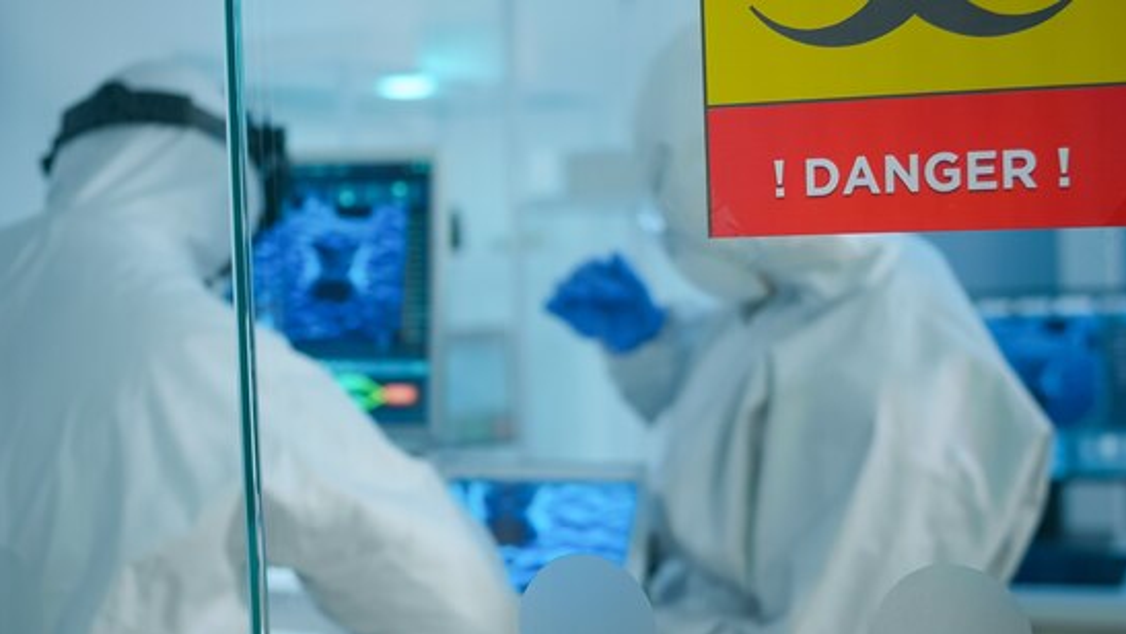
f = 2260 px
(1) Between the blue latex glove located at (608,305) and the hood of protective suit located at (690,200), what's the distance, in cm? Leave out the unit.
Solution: 17.5
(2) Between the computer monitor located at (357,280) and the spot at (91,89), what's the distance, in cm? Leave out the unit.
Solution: 62.1
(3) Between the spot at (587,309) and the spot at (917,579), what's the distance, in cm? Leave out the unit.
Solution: 54.4
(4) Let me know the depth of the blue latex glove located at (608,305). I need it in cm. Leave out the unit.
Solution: 256.6
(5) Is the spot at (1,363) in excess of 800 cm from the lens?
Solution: No
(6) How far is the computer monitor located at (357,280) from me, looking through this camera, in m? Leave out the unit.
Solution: 3.093
